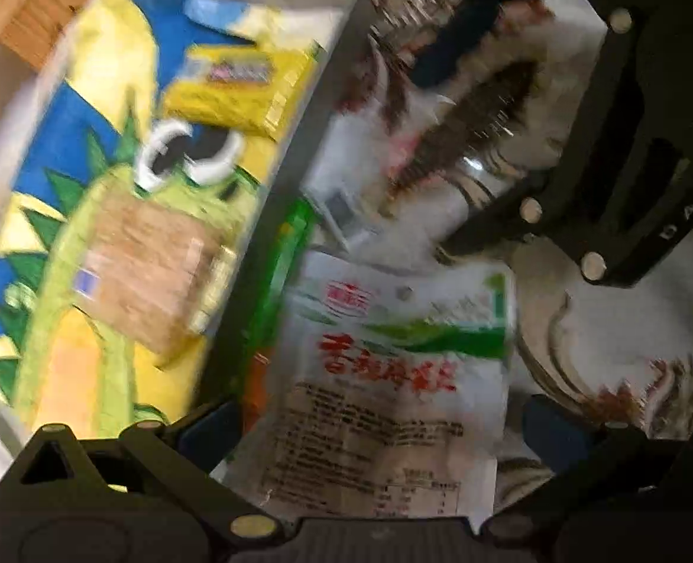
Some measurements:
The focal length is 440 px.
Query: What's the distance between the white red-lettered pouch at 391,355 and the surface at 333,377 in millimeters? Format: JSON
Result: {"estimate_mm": 24}
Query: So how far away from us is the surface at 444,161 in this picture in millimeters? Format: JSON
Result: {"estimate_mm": 183}
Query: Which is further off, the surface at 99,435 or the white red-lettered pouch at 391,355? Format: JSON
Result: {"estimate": "surface at 99,435"}
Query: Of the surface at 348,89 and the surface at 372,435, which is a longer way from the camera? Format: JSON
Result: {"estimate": "surface at 348,89"}
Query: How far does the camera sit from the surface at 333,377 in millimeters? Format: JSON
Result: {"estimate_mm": 156}
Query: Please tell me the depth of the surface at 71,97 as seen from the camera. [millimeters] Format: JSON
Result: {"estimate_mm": 288}
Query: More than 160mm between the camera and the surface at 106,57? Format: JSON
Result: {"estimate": true}
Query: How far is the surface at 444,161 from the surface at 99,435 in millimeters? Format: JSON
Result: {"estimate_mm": 264}
